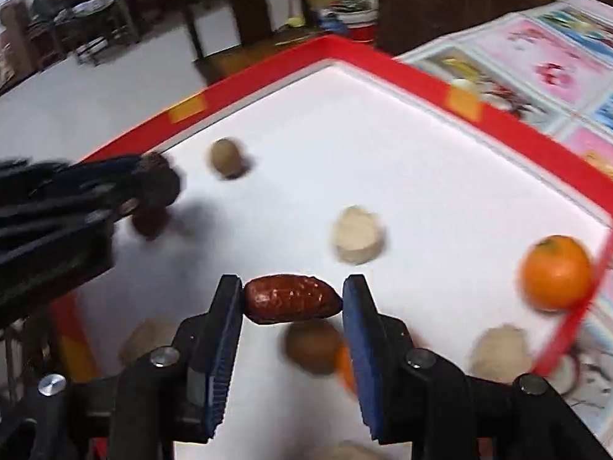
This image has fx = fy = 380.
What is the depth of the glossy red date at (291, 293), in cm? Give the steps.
True size ≈ 1.5 cm
Edges: (291, 274), (293, 322)
Apparent size = sqrt((293 - 291)^2 + (322 - 274)^2) = 48 px
Depth = focal length * true size / apparent size = 380 * 1.5 / 48 = 11.9 cm
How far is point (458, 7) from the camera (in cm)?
125.4
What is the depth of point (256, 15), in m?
1.055
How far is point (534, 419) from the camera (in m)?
0.053
